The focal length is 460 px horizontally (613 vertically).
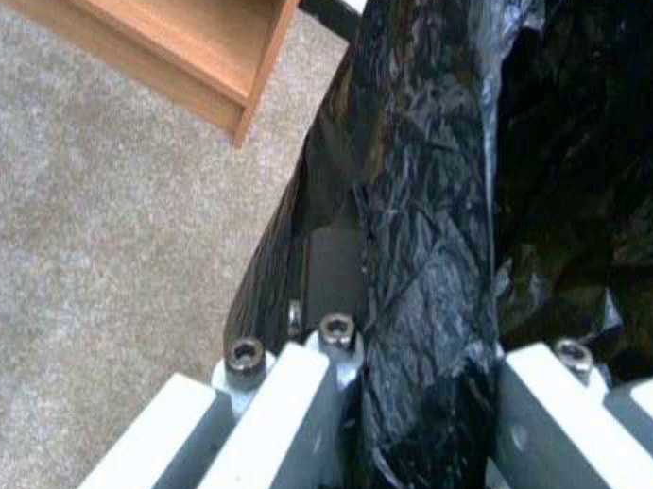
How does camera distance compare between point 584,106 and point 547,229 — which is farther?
point 547,229

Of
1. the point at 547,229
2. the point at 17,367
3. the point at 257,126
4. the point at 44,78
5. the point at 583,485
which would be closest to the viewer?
the point at 583,485

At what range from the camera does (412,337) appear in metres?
0.081

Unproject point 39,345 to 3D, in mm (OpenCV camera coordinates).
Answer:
(-255, 68, 414)

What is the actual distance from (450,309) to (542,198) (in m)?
0.159

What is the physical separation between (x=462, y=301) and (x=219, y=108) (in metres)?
0.565

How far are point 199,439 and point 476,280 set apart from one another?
0.166ft

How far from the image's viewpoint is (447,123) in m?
0.088

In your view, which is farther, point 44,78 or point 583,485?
point 44,78

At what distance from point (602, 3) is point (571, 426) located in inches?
6.07

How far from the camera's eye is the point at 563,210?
216mm

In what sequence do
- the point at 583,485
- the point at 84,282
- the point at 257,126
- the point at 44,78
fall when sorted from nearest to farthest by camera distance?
the point at 583,485, the point at 84,282, the point at 44,78, the point at 257,126

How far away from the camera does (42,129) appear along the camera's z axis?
1.632 feet

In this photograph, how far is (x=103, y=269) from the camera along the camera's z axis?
1.539 feet

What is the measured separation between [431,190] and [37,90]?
56.3 cm

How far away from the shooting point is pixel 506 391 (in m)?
0.080

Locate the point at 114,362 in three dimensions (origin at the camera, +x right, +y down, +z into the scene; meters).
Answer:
(-0.199, 0.083, 0.439)

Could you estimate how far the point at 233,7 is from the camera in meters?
0.629

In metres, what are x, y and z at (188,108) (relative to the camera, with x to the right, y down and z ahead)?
(-0.181, -0.135, 0.605)

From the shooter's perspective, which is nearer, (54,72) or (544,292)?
(544,292)

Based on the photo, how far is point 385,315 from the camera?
3.38 inches

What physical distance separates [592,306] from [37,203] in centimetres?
48.6

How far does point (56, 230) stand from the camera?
0.462 meters
